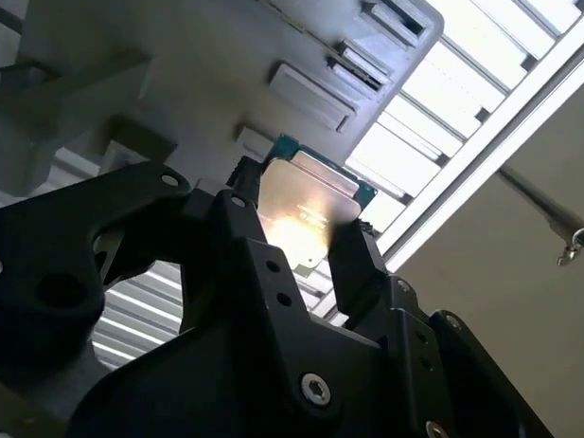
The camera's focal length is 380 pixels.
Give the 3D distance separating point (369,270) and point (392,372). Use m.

roughly 0.048 m

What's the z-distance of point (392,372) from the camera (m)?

roughly 0.081 m

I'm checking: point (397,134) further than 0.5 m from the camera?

no

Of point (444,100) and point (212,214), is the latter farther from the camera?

no

